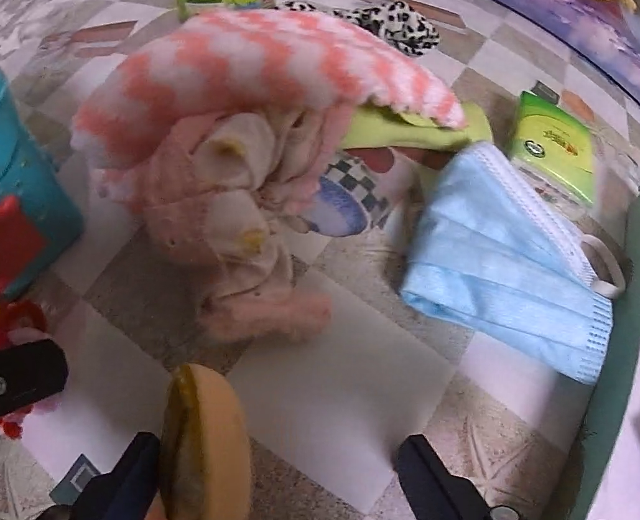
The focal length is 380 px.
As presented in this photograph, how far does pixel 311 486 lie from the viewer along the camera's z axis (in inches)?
4.30

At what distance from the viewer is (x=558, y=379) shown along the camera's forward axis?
0.134 meters

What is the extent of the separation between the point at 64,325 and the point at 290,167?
0.343ft

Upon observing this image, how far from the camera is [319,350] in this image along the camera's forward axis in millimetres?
130

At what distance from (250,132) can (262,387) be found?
0.082 meters

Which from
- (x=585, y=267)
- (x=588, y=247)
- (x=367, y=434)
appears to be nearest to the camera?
(x=367, y=434)

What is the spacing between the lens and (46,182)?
10.9 cm

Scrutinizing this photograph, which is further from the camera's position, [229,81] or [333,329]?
[333,329]

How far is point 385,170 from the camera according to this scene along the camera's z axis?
0.550 ft

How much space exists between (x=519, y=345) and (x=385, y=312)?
0.053 m

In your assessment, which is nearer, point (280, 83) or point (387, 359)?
point (280, 83)

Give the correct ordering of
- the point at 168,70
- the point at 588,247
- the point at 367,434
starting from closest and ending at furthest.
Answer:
the point at 168,70 → the point at 367,434 → the point at 588,247

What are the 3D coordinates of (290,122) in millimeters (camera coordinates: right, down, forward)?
(-8, -41, 109)

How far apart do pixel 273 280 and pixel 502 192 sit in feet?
0.323

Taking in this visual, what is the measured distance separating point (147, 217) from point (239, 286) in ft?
0.109

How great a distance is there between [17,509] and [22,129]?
14.1 cm

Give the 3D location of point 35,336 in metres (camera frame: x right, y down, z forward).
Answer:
(-0.096, 0.022, 0.102)

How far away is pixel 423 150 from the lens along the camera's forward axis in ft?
0.582

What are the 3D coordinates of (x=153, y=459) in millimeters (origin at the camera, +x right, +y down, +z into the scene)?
(-47, 55, 89)

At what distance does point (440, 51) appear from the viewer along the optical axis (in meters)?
0.223

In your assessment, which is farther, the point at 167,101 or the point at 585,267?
the point at 585,267

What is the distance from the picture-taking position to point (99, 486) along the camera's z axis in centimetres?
6.6

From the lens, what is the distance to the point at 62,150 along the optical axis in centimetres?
16.3
